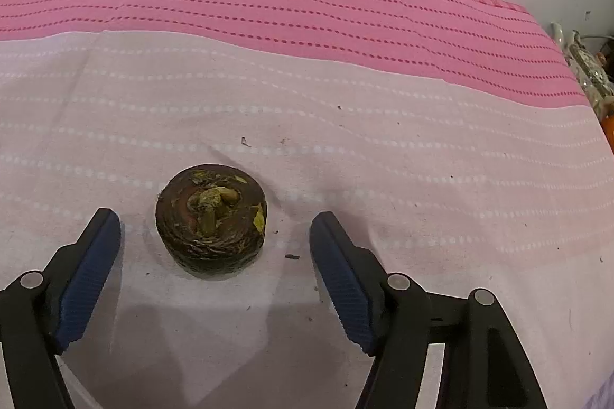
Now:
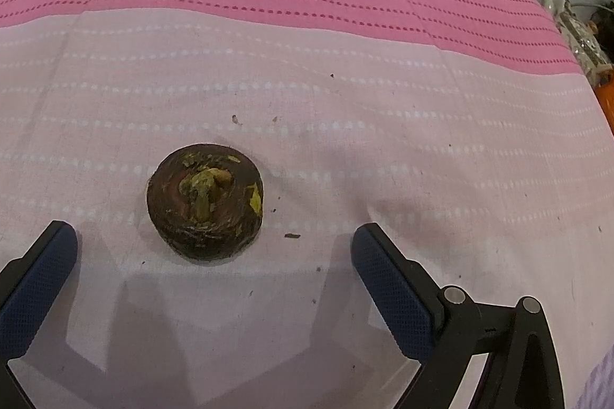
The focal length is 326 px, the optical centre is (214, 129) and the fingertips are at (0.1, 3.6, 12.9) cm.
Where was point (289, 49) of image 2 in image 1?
[300, 79]
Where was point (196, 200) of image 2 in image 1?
[203, 216]
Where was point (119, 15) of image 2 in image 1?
[139, 36]
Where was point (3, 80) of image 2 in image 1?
[24, 88]
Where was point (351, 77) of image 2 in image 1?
[358, 107]
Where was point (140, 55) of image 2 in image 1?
[157, 75]
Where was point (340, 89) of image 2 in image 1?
[346, 119]
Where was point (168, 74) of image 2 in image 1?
[183, 94]
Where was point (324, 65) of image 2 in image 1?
[332, 94]
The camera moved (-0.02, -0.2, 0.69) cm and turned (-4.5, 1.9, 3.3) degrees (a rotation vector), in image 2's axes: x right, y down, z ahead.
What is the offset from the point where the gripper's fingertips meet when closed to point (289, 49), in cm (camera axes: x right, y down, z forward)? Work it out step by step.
Same point in image 1: (300, 79)
Lens distortion: small
With the camera's turn undone = (300, 79) rotated by (4.5, -1.9, -3.3) degrees = (286, 48)
Disparity in x = 286 - 289 = -3 px, too small to triangulate
Depth by eye: about 16.3 cm
Right of the camera: about 3.9 cm
Down from the camera: about -4.2 cm
Offset = (right, down, depth) - fingertips = (3.9, -4.2, 16.3) - (0.1, 3.6, 12.9) = (3.8, -7.8, 3.4) cm
Is that point where the fingertips would close? no
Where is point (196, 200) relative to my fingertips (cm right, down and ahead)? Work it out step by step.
Same point in image 1: (203, 216)
Lens distortion: too large to triangulate
Depth by eye: about 9.9 cm
Right of the camera = (x - centre x) * depth / focal length = (196 - 214) * 9.9 / 326 = -0.5 cm
Down from the camera = (y - centre y) * depth / focal length = (200 - 129) * 9.9 / 326 = 2.2 cm
Offset = (right, down, depth) - fingertips = (-0.5, 2.2, 9.9) - (0.1, 3.6, 12.9) = (-0.6, -1.4, -3.0) cm
Is that point where the fingertips would close? no
